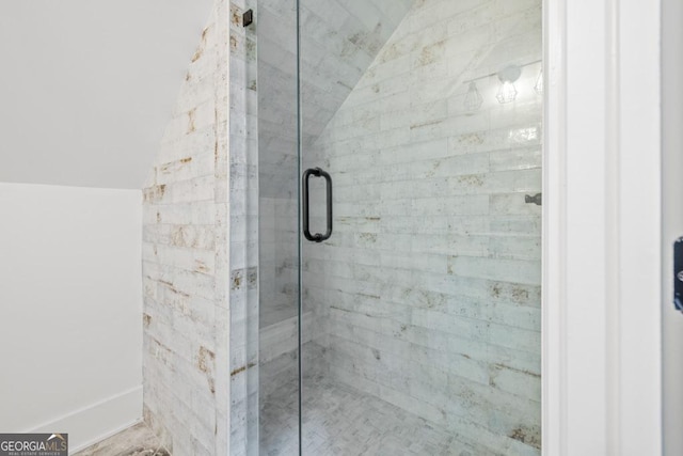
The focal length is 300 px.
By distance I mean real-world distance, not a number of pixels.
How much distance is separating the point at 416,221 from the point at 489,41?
0.90 meters

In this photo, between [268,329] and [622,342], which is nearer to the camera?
[622,342]

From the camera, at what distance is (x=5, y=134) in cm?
112

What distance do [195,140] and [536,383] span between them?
1744mm

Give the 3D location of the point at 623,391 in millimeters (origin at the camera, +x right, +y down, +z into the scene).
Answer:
(316, 183, 335)

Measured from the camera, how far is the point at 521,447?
4.31 ft

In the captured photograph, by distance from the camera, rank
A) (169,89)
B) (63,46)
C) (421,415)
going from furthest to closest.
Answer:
1. (421,415)
2. (169,89)
3. (63,46)

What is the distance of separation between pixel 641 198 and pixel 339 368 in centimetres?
168

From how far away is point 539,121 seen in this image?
1249mm

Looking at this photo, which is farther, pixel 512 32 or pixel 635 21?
pixel 512 32

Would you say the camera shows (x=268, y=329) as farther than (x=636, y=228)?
Yes

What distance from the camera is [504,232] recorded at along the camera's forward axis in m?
1.35

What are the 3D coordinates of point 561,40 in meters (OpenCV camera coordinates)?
(0.27, -0.23, 0.37)

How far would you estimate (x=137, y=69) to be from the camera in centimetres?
120

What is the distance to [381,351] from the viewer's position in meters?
1.73

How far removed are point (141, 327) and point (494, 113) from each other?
207 cm

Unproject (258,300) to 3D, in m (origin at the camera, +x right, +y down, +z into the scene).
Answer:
(-0.31, 0.27, 1.12)

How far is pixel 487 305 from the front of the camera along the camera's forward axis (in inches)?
55.6

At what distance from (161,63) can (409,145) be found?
47.1 inches

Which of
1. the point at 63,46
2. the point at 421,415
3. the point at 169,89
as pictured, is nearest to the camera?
the point at 63,46

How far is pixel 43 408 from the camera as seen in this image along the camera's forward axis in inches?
51.3

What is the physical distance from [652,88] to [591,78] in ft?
0.18

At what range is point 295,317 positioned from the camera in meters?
1.16
